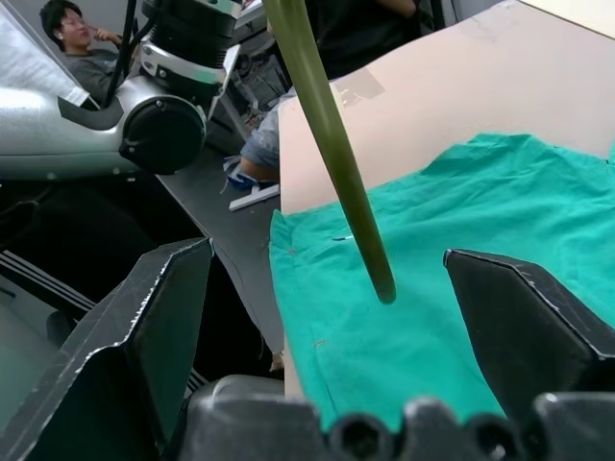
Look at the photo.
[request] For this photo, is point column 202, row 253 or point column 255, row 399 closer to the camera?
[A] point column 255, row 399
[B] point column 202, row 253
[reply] A
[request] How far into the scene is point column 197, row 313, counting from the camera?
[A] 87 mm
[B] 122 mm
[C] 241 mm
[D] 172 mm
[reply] A
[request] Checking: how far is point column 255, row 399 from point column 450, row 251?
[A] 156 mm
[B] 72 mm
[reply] B
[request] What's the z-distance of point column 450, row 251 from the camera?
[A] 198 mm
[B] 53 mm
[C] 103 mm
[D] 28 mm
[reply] C
